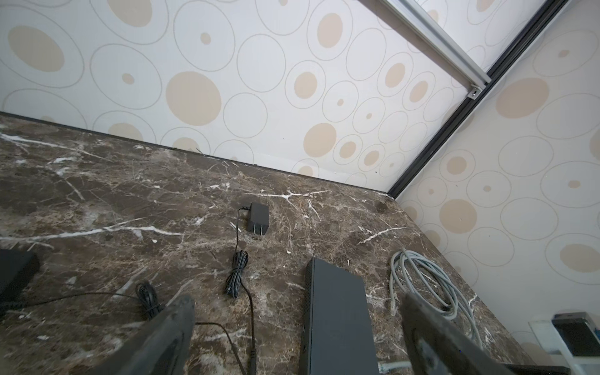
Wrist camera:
Q: What distance is the point at (x=525, y=189) from the camera at? No need to be exact.
A: That's 22 inches.
Q: depth from camera for the point at (x=259, y=46)
No need to be exact.
A: The depth is 17 inches.
Q: Could you estimate how far the point at (x=334, y=46) is from the camera? No need to be exact.
A: Close to 18 inches.
Q: Distance, the point at (x=95, y=59) to the point at (x=211, y=295)? No need to be exact.
A: It comes to 16 inches.
Q: Measure the straight-line distance from the point at (x=334, y=46) to the point at (x=120, y=115). No need to be exact.
A: ~18 inches
Q: Say how much deeper the point at (x=120, y=115) sits than the point at (x=211, y=295). No need to be exact.
A: Just about 6 inches.
Q: Tell me the distance from the camera to the point at (x=85, y=69). No need to be exact.
A: I'd estimate 14 inches.
Q: Please tell me the depth of the point at (x=95, y=59) as seen from the camera. No need to be exact.
A: 14 inches.
